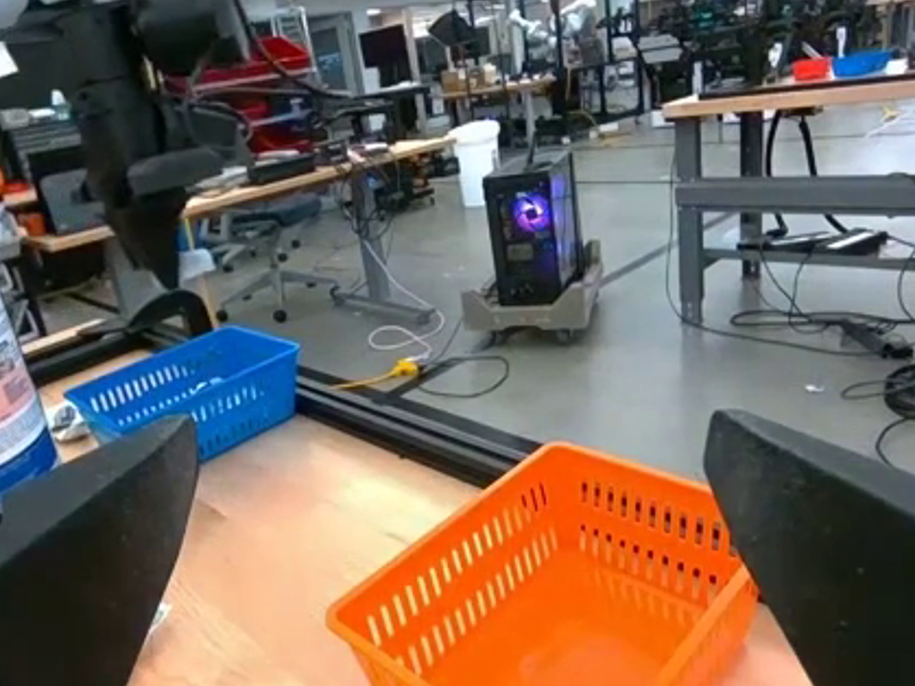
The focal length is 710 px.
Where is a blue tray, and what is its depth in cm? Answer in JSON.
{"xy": [250, 403], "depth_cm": 52.7}
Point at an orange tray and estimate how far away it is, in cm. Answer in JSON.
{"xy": [568, 599], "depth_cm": 33.1}
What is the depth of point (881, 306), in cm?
235.8
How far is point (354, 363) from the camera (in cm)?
261.3
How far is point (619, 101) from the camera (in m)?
4.669
